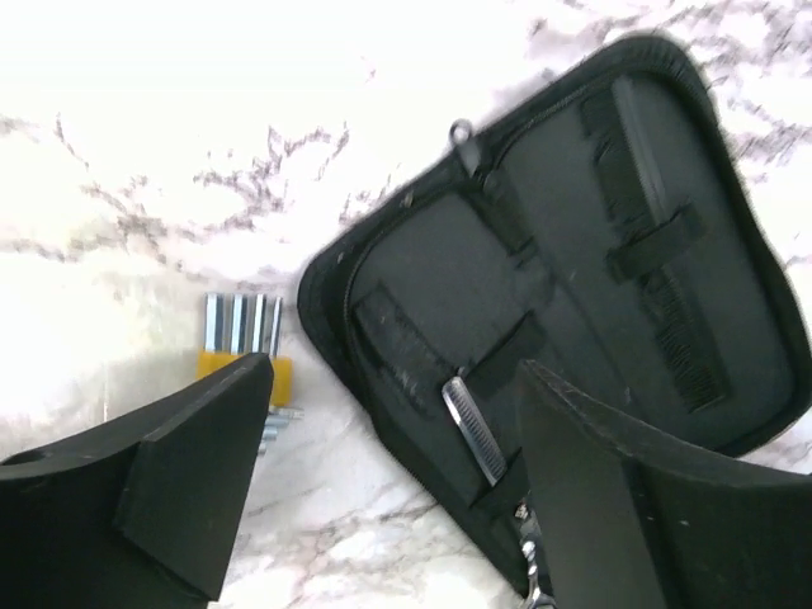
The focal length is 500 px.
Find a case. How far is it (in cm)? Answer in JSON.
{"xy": [581, 237], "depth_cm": 22.5}
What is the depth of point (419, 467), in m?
0.213
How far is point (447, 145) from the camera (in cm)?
20.7
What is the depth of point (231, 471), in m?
0.119
